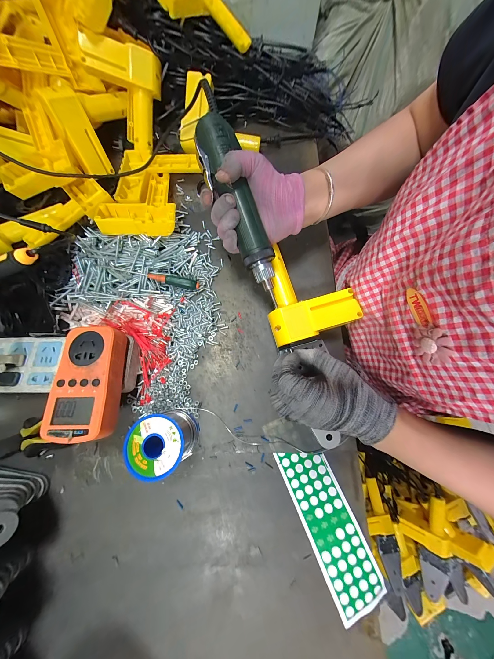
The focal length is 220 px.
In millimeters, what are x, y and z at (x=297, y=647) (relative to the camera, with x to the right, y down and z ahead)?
(56, 352, 241)

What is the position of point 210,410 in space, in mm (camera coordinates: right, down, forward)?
(-52, 114, 307)

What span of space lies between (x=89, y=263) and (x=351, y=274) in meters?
0.387

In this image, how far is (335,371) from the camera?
238 mm

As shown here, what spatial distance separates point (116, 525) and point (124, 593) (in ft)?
0.228

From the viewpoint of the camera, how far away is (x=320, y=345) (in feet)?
0.961

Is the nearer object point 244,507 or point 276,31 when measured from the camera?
point 244,507

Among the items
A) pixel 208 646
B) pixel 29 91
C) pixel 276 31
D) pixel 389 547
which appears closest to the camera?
pixel 208 646

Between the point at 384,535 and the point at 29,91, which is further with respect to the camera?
the point at 384,535

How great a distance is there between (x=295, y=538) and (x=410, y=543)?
0.800m

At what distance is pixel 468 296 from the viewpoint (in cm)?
15.7

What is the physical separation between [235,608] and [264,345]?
1.018 feet

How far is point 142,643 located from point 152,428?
250 mm

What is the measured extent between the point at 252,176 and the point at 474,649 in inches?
69.00

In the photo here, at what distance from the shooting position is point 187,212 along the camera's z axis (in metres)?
0.392

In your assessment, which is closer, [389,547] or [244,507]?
[244,507]

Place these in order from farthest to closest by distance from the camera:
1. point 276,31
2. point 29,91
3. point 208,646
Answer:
1. point 276,31
2. point 29,91
3. point 208,646

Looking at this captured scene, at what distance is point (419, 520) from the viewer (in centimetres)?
70.2

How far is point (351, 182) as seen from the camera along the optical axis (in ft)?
0.948

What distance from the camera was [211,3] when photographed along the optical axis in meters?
0.434

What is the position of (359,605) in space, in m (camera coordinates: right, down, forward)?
(0.126, 0.308, 0.243)

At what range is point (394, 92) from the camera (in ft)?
1.523

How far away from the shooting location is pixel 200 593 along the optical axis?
256mm
